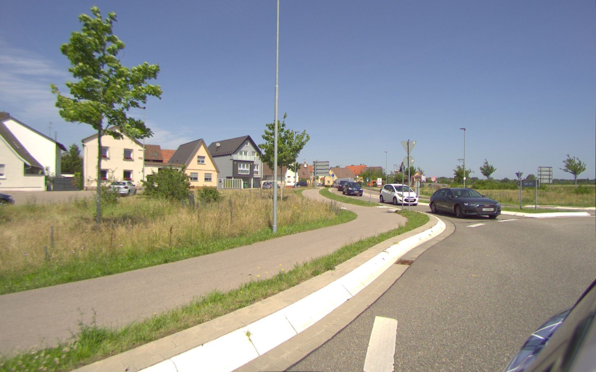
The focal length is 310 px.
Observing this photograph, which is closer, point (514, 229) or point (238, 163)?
point (514, 229)

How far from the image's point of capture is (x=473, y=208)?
14.2 m

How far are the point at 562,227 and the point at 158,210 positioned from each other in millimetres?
14583

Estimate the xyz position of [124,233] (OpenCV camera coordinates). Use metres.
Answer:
(-4.03, 1.17, 7.30)

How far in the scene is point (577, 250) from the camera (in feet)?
23.4

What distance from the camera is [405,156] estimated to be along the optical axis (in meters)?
16.7

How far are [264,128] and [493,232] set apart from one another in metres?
15.8

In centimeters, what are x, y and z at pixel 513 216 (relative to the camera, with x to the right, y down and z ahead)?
(1057, 159, 1482)

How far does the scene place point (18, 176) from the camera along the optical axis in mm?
31394

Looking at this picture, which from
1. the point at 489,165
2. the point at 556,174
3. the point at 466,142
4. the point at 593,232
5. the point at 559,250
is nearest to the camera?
the point at 559,250

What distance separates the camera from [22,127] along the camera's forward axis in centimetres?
4034

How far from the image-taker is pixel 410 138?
16.7 meters

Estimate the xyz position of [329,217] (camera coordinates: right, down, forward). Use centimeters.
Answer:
(161, 149, 1381)

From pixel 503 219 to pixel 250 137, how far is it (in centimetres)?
5625

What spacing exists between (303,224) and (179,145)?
174 ft

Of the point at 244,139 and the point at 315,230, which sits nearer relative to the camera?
the point at 315,230

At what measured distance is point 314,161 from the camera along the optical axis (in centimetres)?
6494

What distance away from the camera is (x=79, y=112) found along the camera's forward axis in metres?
6.58

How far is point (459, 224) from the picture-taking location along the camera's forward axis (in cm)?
1196

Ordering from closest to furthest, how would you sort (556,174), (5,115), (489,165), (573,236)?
1. (573,236)
2. (5,115)
3. (556,174)
4. (489,165)

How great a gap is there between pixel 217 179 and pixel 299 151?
33.9 meters

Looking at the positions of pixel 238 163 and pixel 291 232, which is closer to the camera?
pixel 291 232

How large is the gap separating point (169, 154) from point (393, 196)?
58955 millimetres
